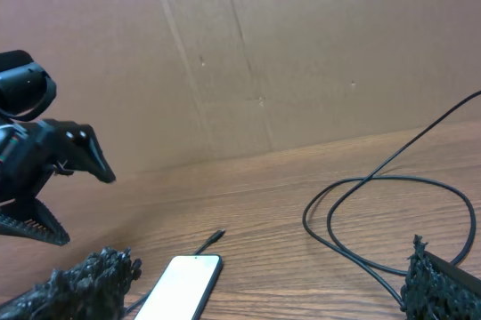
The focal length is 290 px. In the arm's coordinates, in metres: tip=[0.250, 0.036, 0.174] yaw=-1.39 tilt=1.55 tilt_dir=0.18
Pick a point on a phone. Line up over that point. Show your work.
Phone: pixel (179, 296)
Spot straight below the gripper: below the picture
Offset right in the picture ≈ -0.155 m
Offset up in the picture ≈ 0.156 m
Picture right, in the arm's axes = (cos(yaw), sin(yaw)) = (cos(-1.39), sin(-1.39)) = (0.180, -0.984)
Picture up, in the arm's axes = (-sin(yaw), cos(yaw)) = (0.984, 0.180)
Move = offset right × picture right + offset up × picture up = -0.155 × (0.180, -0.984) + 0.156 × (0.984, 0.180) = (0.126, 0.181) m
Target = tip + move = (0.250, 0.036) + (0.126, 0.181) = (0.376, 0.217) m
Distance to move = √(0.126² + 0.181²) = 0.221 m
Lined up before moving (within 0.02 m)? 0.221 ≥ 0.02, so no
